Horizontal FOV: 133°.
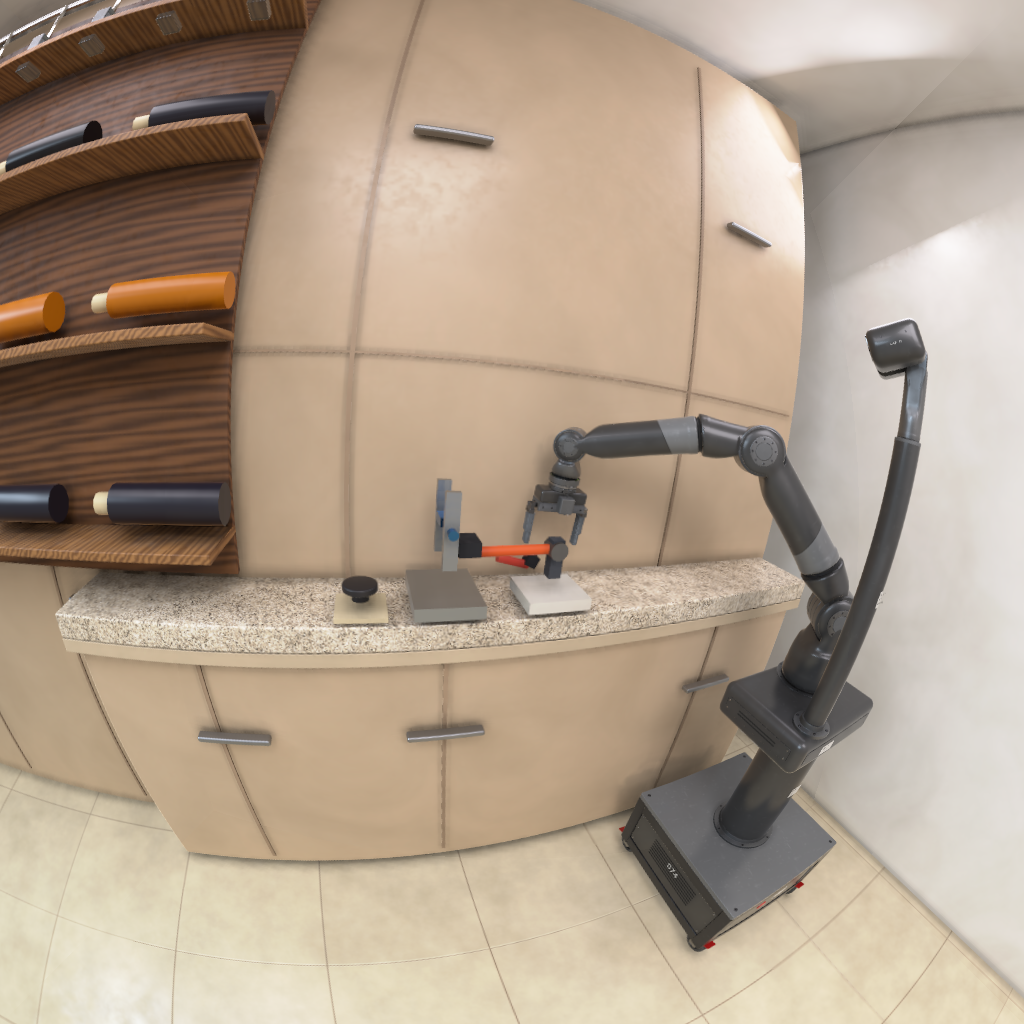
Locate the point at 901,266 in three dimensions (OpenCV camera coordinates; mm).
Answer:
(1377, -868, 950)

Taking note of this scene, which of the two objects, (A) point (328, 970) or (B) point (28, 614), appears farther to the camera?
(B) point (28, 614)

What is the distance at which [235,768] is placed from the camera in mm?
791

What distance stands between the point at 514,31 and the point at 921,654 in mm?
2207

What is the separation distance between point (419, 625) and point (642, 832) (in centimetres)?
99.1

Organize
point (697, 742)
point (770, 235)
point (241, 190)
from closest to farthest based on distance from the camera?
1. point (241, 190)
2. point (770, 235)
3. point (697, 742)

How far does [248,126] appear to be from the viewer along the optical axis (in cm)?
46.6

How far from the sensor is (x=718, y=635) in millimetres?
1134

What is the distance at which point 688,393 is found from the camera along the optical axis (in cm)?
109.5

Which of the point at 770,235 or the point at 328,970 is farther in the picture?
the point at 770,235

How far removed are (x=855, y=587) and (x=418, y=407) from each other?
158.5 cm

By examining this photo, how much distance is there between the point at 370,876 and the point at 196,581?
1.00 m

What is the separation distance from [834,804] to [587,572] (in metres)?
1.49

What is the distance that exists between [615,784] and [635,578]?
0.71 m

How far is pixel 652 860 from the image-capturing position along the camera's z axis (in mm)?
994

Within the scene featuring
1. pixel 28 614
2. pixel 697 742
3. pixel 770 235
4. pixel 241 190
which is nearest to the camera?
pixel 241 190

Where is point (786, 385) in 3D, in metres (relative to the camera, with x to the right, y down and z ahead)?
(0.900, -0.415, 1.214)

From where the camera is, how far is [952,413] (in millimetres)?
876

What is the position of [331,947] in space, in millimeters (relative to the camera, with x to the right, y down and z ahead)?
(-488, 1176, 701)

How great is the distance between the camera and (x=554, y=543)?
90.0cm

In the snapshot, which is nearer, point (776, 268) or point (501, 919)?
point (501, 919)

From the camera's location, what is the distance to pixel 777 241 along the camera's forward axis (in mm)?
1053

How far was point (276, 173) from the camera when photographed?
645mm
